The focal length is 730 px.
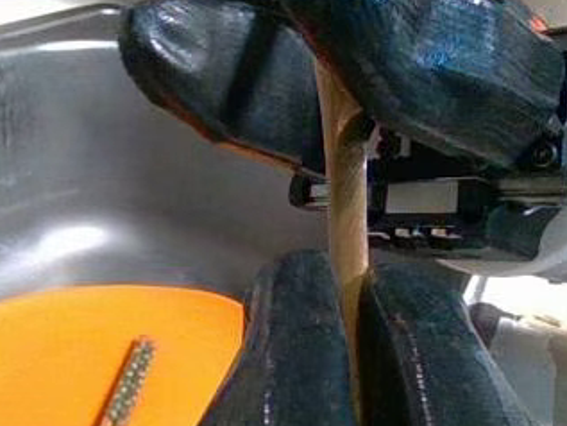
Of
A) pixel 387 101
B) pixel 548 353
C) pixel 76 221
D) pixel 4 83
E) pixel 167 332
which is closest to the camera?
pixel 387 101

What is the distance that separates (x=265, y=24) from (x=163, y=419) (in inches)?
11.15

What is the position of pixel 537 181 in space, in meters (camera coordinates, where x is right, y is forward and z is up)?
(0.054, 0.152, 0.006)

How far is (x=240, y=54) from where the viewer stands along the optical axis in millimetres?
133

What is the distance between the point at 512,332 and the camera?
0.304m

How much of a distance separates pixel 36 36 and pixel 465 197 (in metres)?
0.470

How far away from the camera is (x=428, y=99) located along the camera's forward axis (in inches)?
3.87

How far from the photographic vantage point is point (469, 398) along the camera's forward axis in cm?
6.5

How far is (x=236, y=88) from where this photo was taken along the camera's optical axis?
131mm

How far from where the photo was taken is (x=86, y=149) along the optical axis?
600 mm

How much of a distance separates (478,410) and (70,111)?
0.555 meters

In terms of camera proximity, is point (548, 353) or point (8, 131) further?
point (8, 131)

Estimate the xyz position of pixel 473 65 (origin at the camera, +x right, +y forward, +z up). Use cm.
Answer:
(2.7, 10.1, 2.0)

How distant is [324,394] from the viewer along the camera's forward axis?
6.4cm

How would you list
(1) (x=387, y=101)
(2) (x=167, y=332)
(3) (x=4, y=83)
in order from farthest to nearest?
(3) (x=4, y=83) > (2) (x=167, y=332) > (1) (x=387, y=101)

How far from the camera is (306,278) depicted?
84 mm

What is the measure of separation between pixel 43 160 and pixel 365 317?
0.536m

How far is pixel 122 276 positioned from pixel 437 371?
1.800 ft

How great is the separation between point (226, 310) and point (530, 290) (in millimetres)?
199

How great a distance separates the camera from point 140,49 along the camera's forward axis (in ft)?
0.377

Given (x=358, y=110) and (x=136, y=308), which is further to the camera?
(x=136, y=308)

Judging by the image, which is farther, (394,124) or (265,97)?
(265,97)

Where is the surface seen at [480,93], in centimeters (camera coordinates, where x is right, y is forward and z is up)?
(2.9, 10.4, 1.7)
